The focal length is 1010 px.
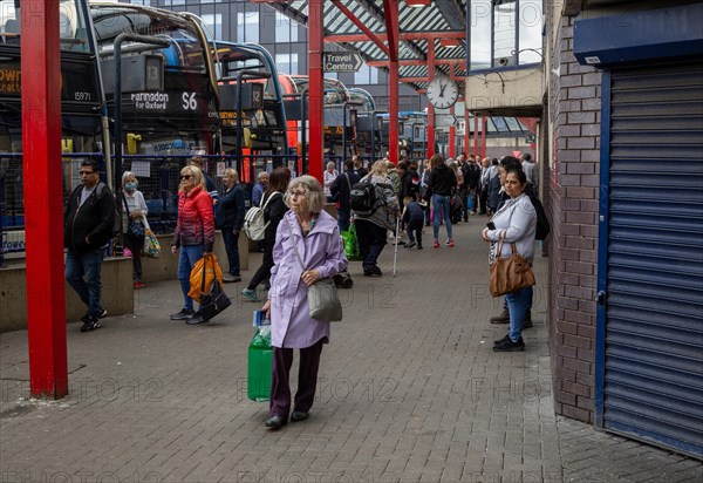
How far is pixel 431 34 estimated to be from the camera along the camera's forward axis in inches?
1296

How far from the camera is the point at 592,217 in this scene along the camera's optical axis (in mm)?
6266

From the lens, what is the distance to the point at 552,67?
30.3 ft

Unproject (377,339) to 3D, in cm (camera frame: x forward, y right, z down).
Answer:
(965, 25, 93)

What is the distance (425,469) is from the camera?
558 centimetres

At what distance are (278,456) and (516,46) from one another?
15.1m

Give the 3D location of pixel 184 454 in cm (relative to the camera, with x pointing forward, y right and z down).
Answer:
(593, -98, 125)

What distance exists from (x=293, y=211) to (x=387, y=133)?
1043 inches

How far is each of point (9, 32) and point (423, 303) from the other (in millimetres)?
5836

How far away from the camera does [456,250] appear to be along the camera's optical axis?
19422 millimetres

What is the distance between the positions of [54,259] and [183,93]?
962 cm

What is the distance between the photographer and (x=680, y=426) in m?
5.75

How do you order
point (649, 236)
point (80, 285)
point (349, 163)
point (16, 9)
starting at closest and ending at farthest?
point (649, 236), point (80, 285), point (16, 9), point (349, 163)

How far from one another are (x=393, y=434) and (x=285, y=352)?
0.88m

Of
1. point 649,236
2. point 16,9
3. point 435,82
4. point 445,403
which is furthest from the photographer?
point 435,82

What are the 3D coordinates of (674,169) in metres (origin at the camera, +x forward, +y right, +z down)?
(5.76, 1.84, -0.41)

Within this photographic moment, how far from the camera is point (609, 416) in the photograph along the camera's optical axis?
6246 millimetres

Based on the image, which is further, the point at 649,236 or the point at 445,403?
the point at 445,403

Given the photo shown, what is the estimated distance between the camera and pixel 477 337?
978 cm

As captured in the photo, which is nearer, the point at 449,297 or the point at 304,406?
the point at 304,406

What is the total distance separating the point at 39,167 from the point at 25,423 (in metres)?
1.84

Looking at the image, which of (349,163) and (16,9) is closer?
(16,9)

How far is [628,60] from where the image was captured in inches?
228
